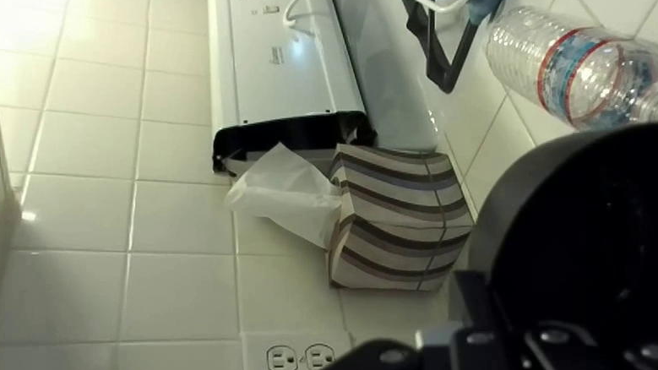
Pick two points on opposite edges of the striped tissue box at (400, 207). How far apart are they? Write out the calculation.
True size ≈ 14.8 cm
Opposite edges: (398, 288), (402, 152)
Size in pixels = √((402 − 398)² + (288 − 152)²) = 136 px
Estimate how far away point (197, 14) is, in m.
1.001
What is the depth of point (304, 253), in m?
0.702
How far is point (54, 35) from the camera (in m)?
0.870
